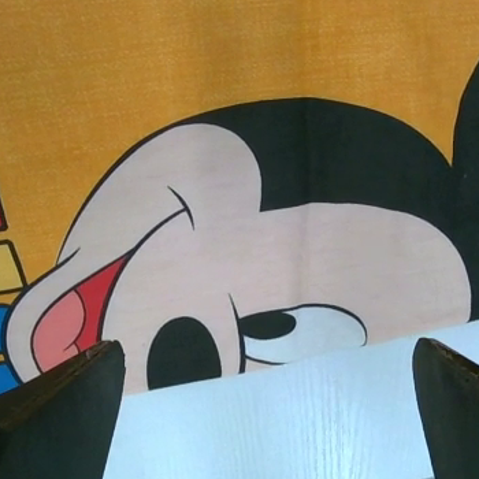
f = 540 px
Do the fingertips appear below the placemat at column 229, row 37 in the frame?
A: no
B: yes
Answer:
B
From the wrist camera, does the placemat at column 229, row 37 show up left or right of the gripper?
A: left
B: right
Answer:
A
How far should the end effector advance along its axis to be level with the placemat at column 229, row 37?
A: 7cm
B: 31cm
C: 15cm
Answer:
C
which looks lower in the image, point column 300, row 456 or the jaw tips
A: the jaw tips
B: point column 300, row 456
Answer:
B
